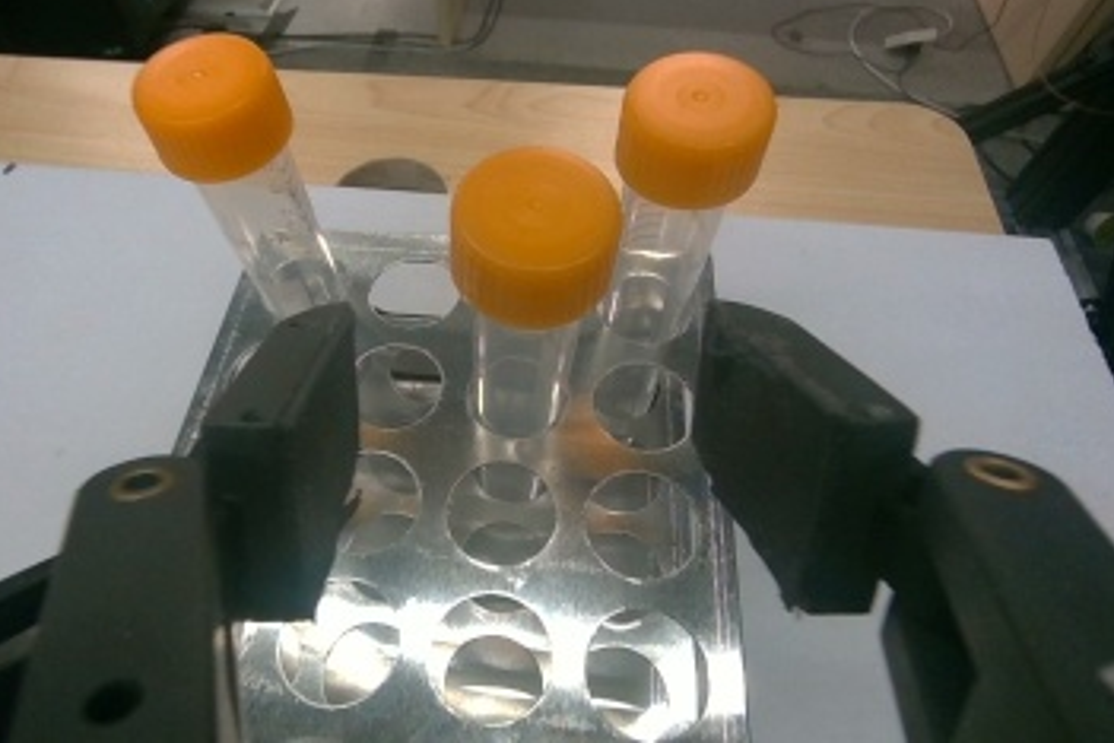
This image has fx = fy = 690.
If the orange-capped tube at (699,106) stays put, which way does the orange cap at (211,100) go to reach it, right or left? Right.
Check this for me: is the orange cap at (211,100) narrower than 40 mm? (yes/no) Yes.
